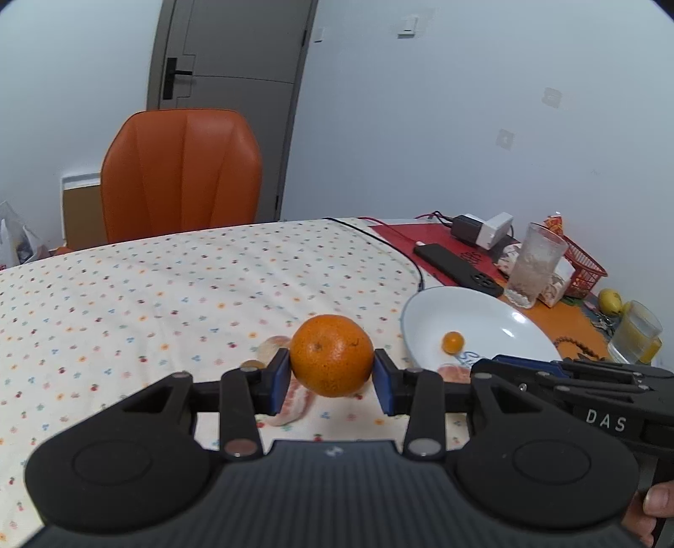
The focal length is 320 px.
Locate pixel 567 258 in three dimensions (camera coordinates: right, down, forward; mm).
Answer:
(474, -47, 504)

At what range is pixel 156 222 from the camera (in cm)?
82.1

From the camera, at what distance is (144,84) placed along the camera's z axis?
1164mm

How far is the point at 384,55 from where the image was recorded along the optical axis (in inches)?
41.23

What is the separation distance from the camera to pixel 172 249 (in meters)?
0.402

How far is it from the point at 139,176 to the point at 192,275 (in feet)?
1.972

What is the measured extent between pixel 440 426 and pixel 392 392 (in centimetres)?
3.8

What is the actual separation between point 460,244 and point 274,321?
18.49 inches

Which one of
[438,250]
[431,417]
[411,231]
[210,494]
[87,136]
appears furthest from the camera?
[87,136]

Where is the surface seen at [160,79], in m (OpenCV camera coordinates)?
(-0.901, -1.049, 1.191)

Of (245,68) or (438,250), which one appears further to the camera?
(245,68)

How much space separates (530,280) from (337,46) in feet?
4.925

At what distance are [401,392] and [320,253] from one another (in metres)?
0.370

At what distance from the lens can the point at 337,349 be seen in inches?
5.37

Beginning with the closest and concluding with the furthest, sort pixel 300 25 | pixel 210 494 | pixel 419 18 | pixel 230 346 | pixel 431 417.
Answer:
pixel 210 494
pixel 431 417
pixel 230 346
pixel 419 18
pixel 300 25

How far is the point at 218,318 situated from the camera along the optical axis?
309 mm

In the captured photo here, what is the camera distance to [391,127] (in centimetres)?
112.0

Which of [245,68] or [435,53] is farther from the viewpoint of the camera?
[245,68]

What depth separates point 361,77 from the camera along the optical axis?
46.95 inches

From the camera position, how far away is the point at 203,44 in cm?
119.5

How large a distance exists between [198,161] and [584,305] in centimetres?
107.0

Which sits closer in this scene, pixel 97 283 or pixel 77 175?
pixel 97 283

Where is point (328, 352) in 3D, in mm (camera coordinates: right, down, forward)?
(-2, 31, 136)
